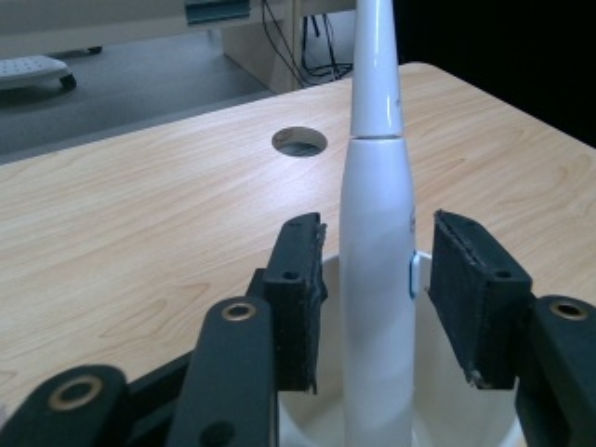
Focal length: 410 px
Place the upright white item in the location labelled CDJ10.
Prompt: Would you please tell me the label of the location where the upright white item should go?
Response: The upright white item should go to the location labelled CDJ10.

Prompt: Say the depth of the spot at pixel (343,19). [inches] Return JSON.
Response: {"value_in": 80.8}

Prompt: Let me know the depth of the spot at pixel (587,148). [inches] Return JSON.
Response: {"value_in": 14.6}

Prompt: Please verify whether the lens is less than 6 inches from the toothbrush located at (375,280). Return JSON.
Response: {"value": true}

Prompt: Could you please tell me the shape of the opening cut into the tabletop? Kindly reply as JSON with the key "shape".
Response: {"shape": "round"}

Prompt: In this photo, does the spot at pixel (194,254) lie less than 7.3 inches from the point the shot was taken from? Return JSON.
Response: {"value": false}

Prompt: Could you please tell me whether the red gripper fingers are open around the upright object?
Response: The gripper fingers are black, and they're open around it.

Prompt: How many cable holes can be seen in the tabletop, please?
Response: There is one cable hole visible in the tabletop.

